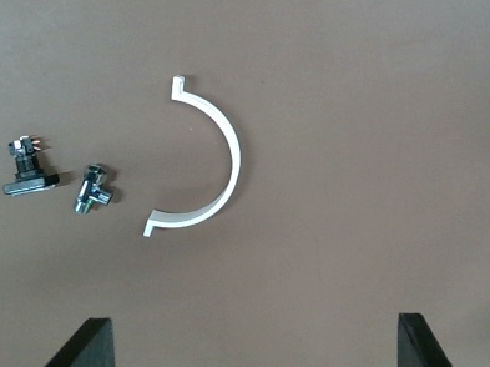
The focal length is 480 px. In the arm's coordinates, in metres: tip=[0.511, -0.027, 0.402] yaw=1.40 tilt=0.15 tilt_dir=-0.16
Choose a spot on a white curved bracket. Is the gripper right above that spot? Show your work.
White curved bracket: at (161, 219)
Going straight down, the gripper lands at: (278, 115)
Gap right in the image ≈ -0.141 m
Gap up in the image ≈ -0.119 m
Image right, in the arm's axes = (cos(yaw), sin(yaw)) = (cos(1.40), sin(1.40)) = (0.170, 0.985)
Image up, in the arm's axes = (-sin(yaw), cos(yaw)) = (-0.985, 0.170)
Move = gap right * image right + gap up * image up = -0.141 * (0.170, 0.985) + (-0.119) * (-0.985, 0.170) = (0.093, -0.159) m
New position = tip + move = (0.511, -0.027) + (0.093, -0.159) = (0.604, -0.186) m
Length of the move = sqrt(0.093^2 + (-0.159)^2) = 0.184 m
Lined up (within 0.02 m)? 0.184 >= 0.02, so no
